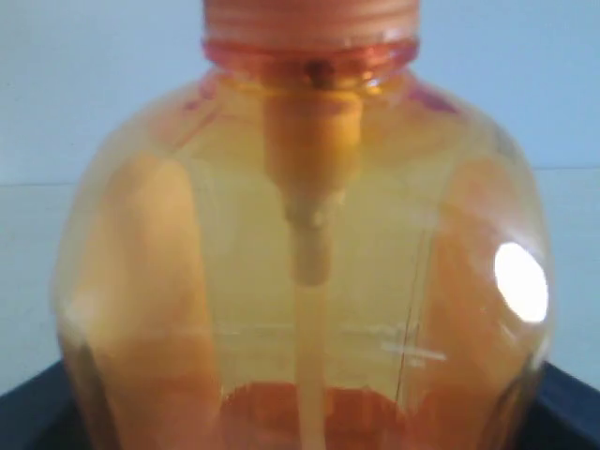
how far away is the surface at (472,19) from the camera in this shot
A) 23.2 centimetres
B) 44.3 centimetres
B
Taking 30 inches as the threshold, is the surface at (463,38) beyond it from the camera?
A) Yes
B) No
B
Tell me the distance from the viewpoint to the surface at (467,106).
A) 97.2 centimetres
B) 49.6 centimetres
B
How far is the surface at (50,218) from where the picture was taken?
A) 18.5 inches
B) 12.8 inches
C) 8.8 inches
A
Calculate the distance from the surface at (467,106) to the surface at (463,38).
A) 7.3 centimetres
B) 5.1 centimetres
A
